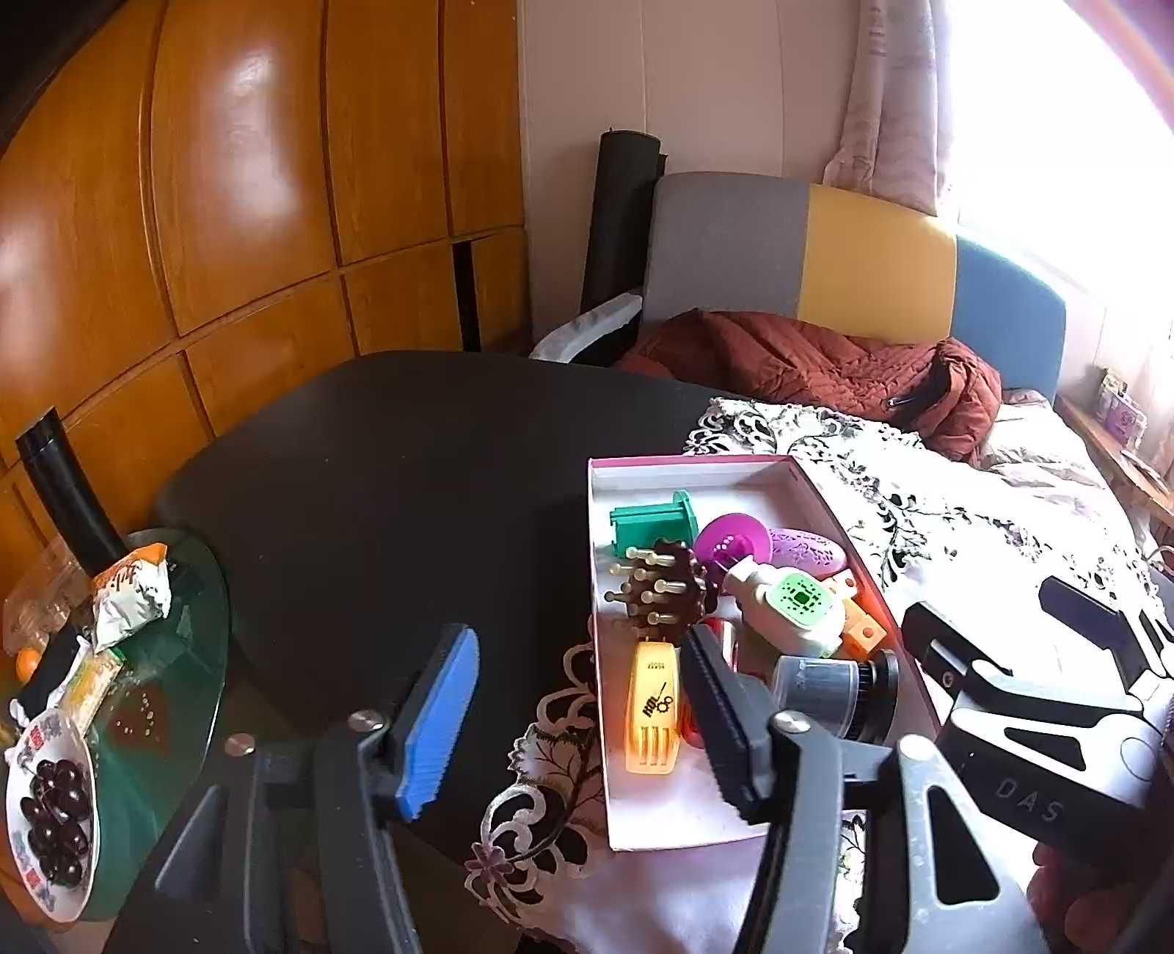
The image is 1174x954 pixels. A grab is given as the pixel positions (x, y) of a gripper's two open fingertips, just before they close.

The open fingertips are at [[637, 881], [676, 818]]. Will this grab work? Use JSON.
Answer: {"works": true}

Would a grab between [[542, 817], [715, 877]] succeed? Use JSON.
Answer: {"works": false, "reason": "slips"}

